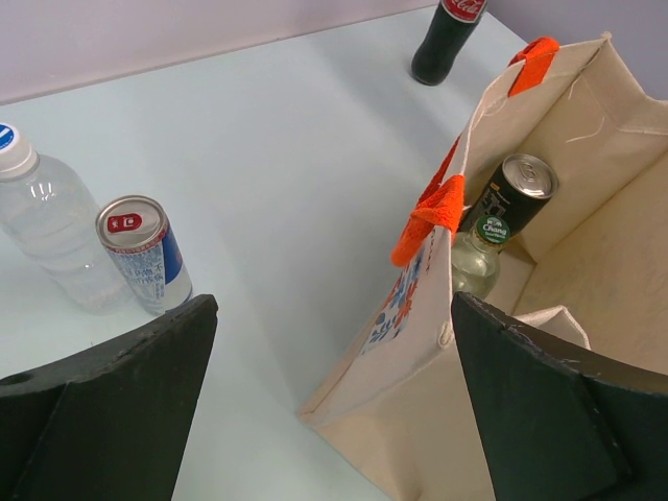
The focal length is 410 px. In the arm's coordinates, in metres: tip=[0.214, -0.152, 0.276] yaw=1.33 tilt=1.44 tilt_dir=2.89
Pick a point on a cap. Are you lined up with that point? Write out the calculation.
Cap: pixel (17, 153)
Going straight down, the gripper lands at: (301, 428)
Error right in the image ≈ -0.192 m
Error up in the image ≈ 0.125 m
Image right, in the arm's axes = (cos(yaw), sin(yaw)) = (cos(1.33), sin(1.33)) = (0.238, 0.971)
Image up, in the arm's axes = (-sin(yaw), cos(yaw)) = (-0.971, 0.238)
Move = error right × image right + error up × image up = -0.192 × (0.238, 0.971) + 0.125 × (-0.971, 0.238) = (-0.167, -0.157) m
Goal = tip + move = (0.214, -0.152) + (-0.167, -0.157) = (0.047, -0.309) m
Length of the move = √((-0.167)² + (-0.157)²) = 0.229 m
Lined up (within 0.02 m)? 0.229 ≥ 0.02, so no
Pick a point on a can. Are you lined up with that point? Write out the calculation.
Can: pixel (136, 234)
Going straight down, the gripper lands at: (301, 428)
Error right in the image ≈ -0.138 m
Error up in the image ≈ 0.115 m
Image right, in the arm's axes = (cos(yaw), sin(yaw)) = (cos(1.33), sin(1.33)) = (0.238, 0.971)
Image up, in the arm's axes = (-sin(yaw), cos(yaw)) = (-0.971, 0.238)
Move = error right × image right + error up × image up = -0.138 × (0.238, 0.971) + 0.115 × (-0.971, 0.238) = (-0.145, -0.107) m
Goal = tip + move = (0.214, -0.152) + (-0.145, -0.107) = (0.069, -0.259) m
Length of the move = √((-0.145)² + (-0.107)²) = 0.180 m
Lined up (within 0.02 m)? 0.180 ≥ 0.02, so no
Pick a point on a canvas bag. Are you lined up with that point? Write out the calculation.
Canvas bag: pixel (569, 106)
Going straight down, the gripper lands at: (301, 428)
Error right in the image ≈ 0.213 m
Error up in the image ≈ 0.230 m
Image right, in the arm's axes = (cos(yaw), sin(yaw)) = (cos(1.33), sin(1.33)) = (0.238, 0.971)
Image up, in the arm's axes = (-sin(yaw), cos(yaw)) = (-0.971, 0.238)
Move = error right × image right + error up × image up = 0.213 × (0.238, 0.971) + 0.230 × (-0.971, 0.238) = (-0.173, 0.262) m
Goal = tip + move = (0.214, -0.152) + (-0.173, 0.262) = (0.041, 0.110) m
Length of the move = √((-0.173)² + 0.262²) = 0.314 m
Lined up (within 0.02 m)? 0.314 ≥ 0.02, so no
